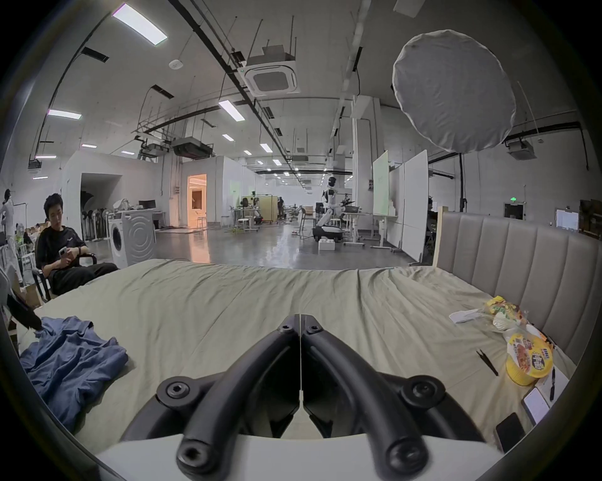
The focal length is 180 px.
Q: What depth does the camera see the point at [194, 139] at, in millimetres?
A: 5220 mm
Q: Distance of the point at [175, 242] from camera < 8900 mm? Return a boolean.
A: true
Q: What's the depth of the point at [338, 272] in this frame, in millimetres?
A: 901 mm
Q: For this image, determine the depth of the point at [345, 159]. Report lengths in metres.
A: 7.042 m
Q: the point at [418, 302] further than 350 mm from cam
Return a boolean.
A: true
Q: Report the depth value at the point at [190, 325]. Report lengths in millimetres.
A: 412 mm
